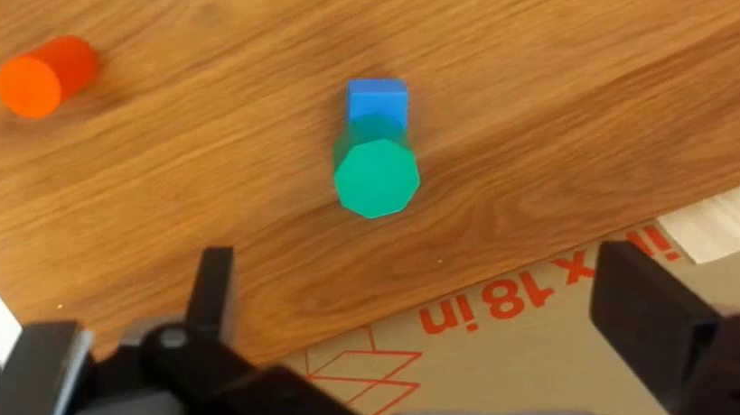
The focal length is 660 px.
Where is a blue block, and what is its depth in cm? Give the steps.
Location: (375, 96)
Opposite edges: (348, 101), (407, 104)
Apparent size = sqrt((407 - 348)**2 + (104 - 101)**2) = 59 px
Actual size ~ 3.0 cm
Distance = focal length * actual size / apparent size = 660 * 3.0 / 59 = 33.6 cm
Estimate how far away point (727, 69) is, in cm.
36.4
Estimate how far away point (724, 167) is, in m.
0.386
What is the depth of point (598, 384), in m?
0.352
